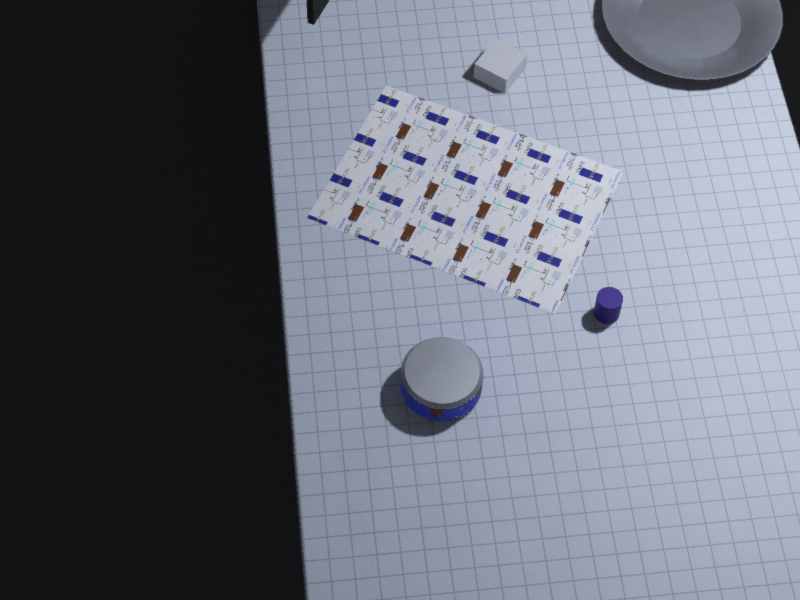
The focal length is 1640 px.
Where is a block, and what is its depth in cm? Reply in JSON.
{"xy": [500, 65], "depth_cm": 191.2}
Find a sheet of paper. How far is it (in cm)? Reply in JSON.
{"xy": [468, 198], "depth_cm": 183.9}
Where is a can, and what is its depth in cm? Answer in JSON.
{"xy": [441, 379], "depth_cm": 167.4}
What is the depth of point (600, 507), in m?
1.64
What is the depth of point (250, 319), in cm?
273.5
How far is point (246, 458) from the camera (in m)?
2.60
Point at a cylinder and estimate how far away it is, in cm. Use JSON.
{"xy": [608, 305], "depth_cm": 172.9}
